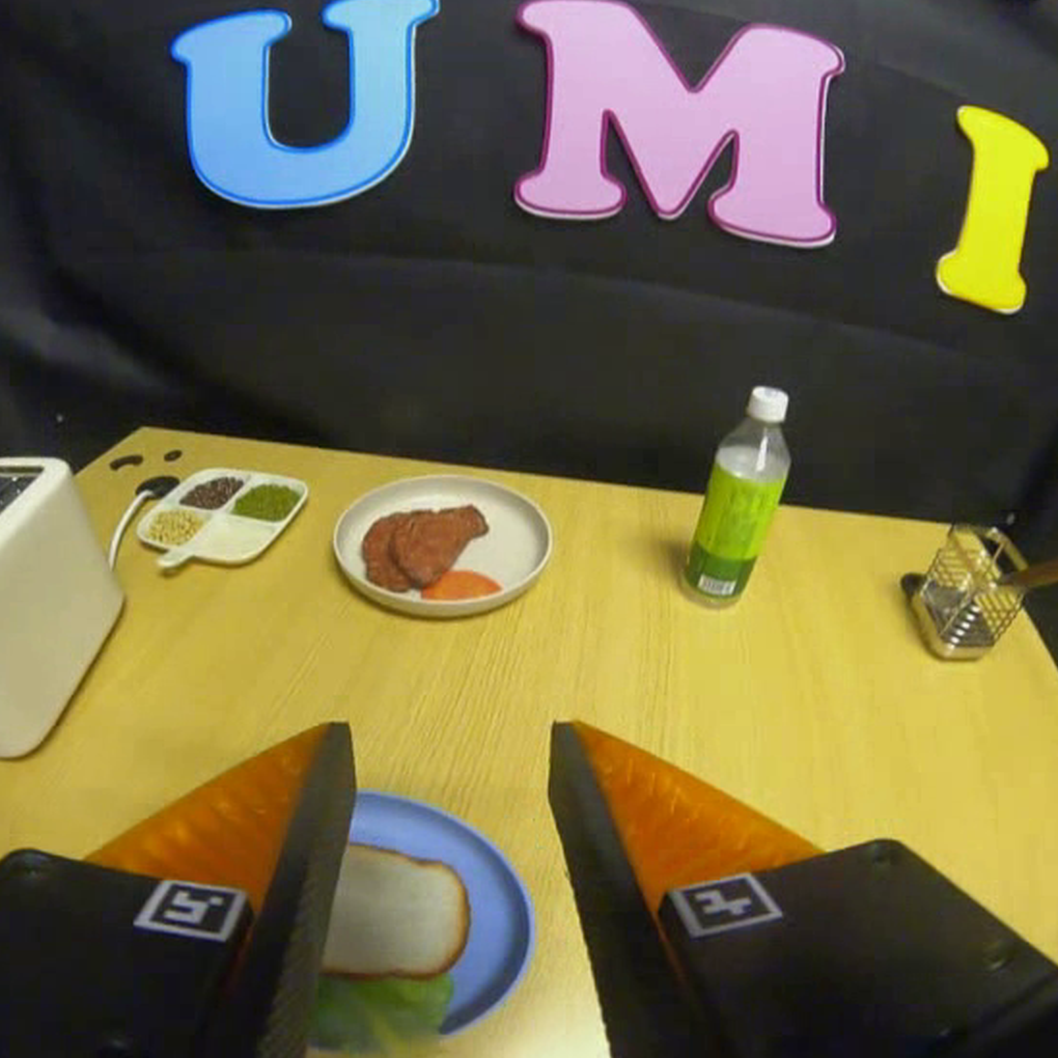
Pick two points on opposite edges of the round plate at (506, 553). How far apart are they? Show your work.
True size ≈ 20.2 cm
Edges: (334, 546), (551, 546)
Size in the image = 551 - 334 = 217 px
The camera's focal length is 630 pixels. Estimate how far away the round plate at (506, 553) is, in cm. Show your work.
Distance from the camera = focal length * true size / size in the image = 630 * 20.2 / 217 = 58.6 cm
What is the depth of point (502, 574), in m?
0.561
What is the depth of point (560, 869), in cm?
30.9
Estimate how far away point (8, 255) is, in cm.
75.3
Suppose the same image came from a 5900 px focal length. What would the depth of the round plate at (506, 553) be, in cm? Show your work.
Distance from the camera = focal length * true size / size in the image = 5900 * 20.2 / 217 = 549.2 cm
